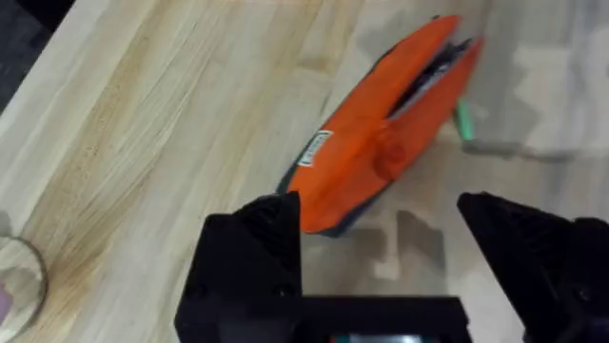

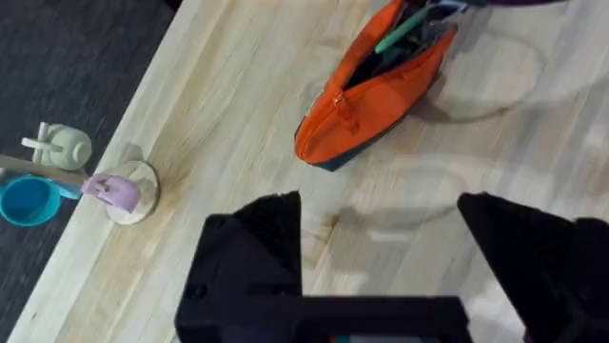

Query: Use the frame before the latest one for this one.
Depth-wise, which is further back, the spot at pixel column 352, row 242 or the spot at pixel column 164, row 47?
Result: the spot at pixel column 164, row 47
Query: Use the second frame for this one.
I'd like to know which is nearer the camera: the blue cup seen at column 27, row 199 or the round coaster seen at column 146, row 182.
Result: the blue cup
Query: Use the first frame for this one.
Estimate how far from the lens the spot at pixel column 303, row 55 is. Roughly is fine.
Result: 0.38 m
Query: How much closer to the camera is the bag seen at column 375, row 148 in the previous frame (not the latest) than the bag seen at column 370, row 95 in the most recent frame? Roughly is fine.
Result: 0.13 m
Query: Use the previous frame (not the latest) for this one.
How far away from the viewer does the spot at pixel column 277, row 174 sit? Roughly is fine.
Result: 0.35 m
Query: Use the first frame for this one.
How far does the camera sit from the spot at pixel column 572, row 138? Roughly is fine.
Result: 0.35 m
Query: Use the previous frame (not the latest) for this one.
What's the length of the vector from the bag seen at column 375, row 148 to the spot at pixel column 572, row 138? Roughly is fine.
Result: 0.24 m
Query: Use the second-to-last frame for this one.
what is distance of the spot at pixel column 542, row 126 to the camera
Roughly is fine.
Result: 0.36 m
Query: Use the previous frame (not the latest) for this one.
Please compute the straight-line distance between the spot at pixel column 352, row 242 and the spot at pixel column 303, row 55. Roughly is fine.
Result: 0.21 m
